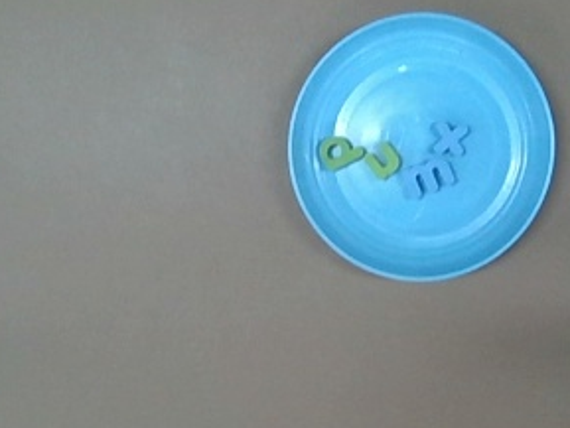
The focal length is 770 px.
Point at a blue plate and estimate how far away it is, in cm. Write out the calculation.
Pixel: (421, 142)
Endpoints: (421, 14), (421, 279)
Size in the image = 279 - 14 = 265 px
True size ≈ 19.8 cm
Depth = focal length * true size / size in the image = 770 * 19.8 / 265 = 57.5 cm
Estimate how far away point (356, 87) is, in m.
0.588
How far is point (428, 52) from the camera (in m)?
0.578
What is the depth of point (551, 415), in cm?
61.9
